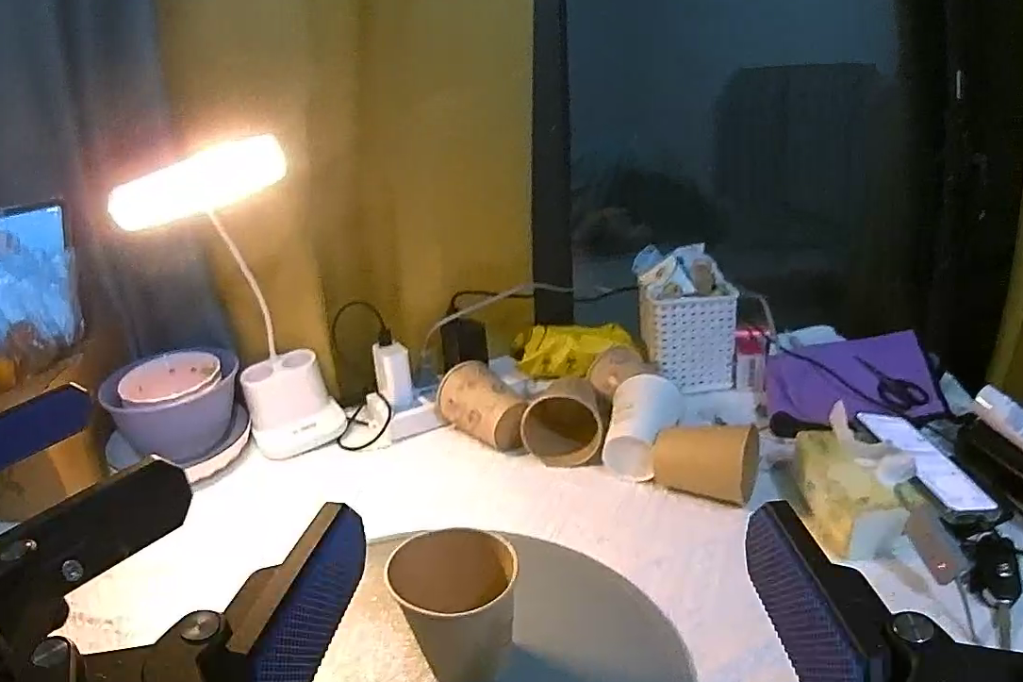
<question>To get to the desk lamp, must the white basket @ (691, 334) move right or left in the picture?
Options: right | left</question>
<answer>left</answer>
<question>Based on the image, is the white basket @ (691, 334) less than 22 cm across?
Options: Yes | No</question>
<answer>Yes</answer>
